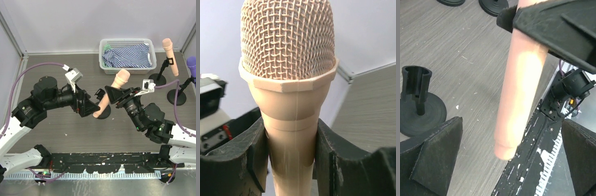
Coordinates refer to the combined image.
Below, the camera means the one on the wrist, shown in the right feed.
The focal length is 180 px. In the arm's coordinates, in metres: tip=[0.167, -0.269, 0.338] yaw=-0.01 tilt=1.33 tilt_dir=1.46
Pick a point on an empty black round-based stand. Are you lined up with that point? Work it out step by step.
Empty black round-based stand: at (418, 107)
Spot straight below the gripper: (500, 127)
Error right in the picture ~ -0.100 m
Error up in the picture ~ 0.085 m
Picture right, in the arm's axes = (cos(yaw), sin(yaw)) = (cos(-0.01), sin(-0.01)) = (1.000, -0.010)
Picture up, in the arm's axes = (-sin(yaw), cos(yaw)) = (0.010, 1.000)
Move = error right * picture right + error up * picture up = -0.100 * (1.000, -0.010) + 0.085 * (0.010, 1.000) = (-0.099, 0.086) m
Goal = tip + move = (0.167, -0.269) + (-0.099, 0.086) = (0.068, -0.183) m
Length of the move = sqrt((-0.099)**2 + 0.086**2) = 0.131 m
Lined up (within 0.02 m)? 0.131 >= 0.02, so no
